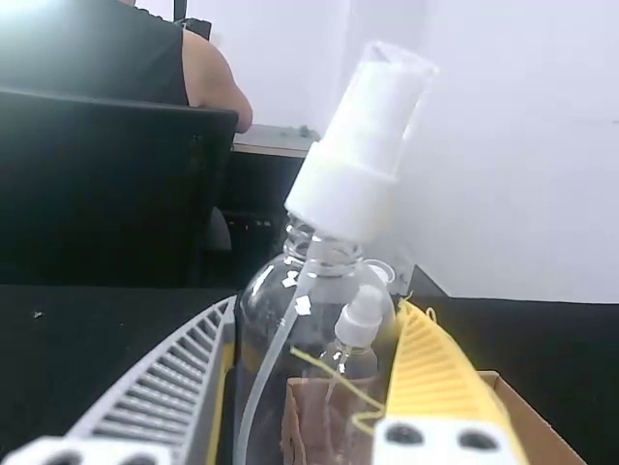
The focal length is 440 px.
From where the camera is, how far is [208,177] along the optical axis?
707 mm

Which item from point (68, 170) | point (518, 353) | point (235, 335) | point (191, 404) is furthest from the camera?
point (68, 170)

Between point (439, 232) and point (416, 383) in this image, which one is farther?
point (439, 232)

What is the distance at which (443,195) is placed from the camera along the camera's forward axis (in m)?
1.420

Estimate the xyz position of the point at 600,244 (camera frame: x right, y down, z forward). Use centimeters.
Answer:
(57.6, 3.2, 84.3)

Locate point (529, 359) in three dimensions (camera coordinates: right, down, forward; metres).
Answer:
(0.242, 0.138, 0.462)

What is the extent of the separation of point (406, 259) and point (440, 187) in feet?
1.066

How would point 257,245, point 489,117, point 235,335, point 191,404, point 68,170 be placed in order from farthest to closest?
point 257,245
point 489,117
point 68,170
point 235,335
point 191,404

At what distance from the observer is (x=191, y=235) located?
75.0 centimetres

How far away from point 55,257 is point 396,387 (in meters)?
0.704

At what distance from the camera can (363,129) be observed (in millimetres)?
101

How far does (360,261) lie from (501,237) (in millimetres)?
1146

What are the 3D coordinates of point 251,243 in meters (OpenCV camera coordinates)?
(-0.188, 0.065, 1.787)

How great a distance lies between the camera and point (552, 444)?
258 millimetres

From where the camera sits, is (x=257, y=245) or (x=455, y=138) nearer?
(x=455, y=138)

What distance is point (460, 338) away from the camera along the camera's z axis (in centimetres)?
48.5

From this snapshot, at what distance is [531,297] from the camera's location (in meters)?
1.025

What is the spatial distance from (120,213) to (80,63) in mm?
228

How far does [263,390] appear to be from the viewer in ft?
0.377

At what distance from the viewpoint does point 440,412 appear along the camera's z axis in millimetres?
88

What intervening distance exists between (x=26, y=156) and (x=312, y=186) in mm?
597

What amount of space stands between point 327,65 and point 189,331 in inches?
84.56

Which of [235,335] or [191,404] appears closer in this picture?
[191,404]
